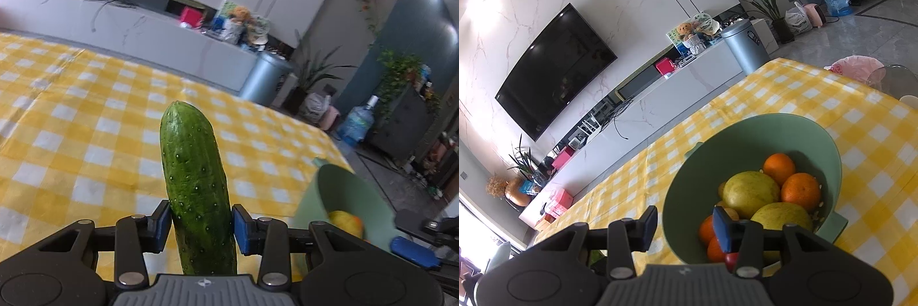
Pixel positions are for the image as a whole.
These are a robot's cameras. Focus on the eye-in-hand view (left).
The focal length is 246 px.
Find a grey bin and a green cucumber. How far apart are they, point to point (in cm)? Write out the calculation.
Grey bin: at (265, 75), depth ~ 151.2 cm
Green cucumber: at (194, 173), depth ~ 12.3 cm
Gap in the image plane ~ 63.6 cm
Depth gap = 151.2 - 12.3 = 138.9 cm
Distance = sqrt(gap in the image plane**2 + depth gap**2) = sqrt(63.6**2 + 138.9**2) = 152.8 cm
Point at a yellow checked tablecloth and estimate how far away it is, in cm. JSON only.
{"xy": [39, 143], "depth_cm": 22.1}
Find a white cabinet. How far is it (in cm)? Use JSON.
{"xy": [137, 29], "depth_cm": 141.2}
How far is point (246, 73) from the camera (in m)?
1.723
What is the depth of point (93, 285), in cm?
5.3
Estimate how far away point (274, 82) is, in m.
1.524
